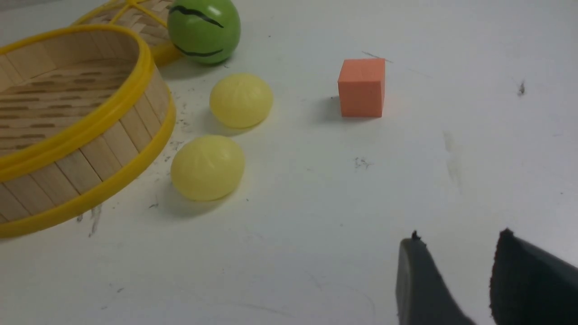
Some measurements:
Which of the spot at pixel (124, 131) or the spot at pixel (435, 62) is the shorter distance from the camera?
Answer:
That would be the spot at pixel (124, 131).
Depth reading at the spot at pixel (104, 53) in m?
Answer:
It's about 0.436 metres away.
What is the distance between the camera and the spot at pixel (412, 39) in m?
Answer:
Estimated at 0.414 metres.
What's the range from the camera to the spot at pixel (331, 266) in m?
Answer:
It's about 0.250 metres away.
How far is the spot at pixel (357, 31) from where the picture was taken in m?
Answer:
I'd say 0.447 metres.
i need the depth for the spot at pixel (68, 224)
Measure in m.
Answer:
Approximately 0.321 metres.
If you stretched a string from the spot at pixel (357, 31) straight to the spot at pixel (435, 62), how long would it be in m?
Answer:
Estimated: 0.106 metres.
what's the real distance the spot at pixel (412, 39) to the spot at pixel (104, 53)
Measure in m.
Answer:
The distance is about 0.320 metres.
